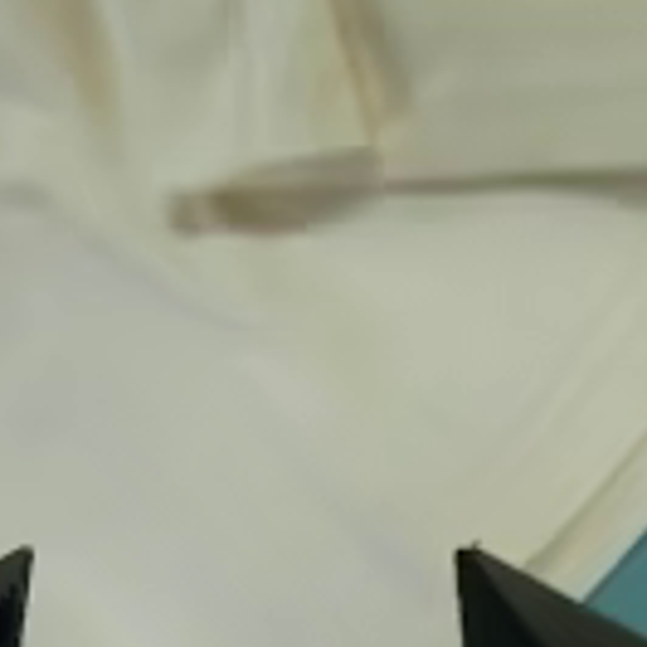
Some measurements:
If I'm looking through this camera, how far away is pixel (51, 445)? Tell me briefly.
Approximately 13.2 inches.

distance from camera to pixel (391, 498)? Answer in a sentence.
It's roughly 10.8 inches from the lens.

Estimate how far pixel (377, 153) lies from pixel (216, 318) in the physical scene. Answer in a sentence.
It comes to 2.6 inches.

